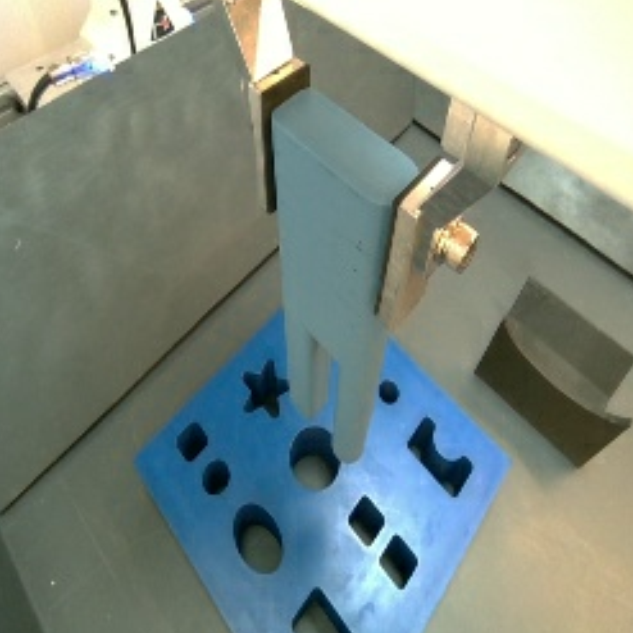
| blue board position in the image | (324, 493) |
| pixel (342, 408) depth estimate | 0.208 m |
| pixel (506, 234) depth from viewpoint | 0.542 m |
